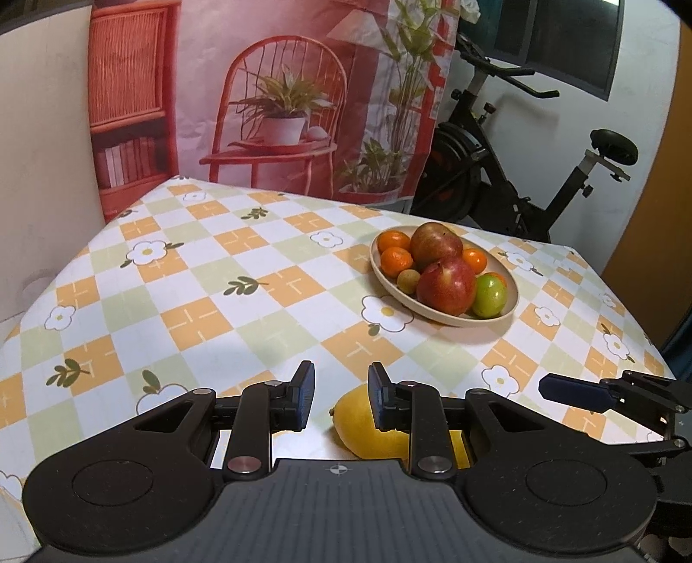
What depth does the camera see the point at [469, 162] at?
121.9 centimeters.
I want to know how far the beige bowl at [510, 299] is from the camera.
36.1 centimeters.
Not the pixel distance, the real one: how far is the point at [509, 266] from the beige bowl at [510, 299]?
13.3 centimeters.
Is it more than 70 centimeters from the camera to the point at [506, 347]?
No.
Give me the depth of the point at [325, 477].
5.7 centimeters.
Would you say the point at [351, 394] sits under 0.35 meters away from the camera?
Yes.
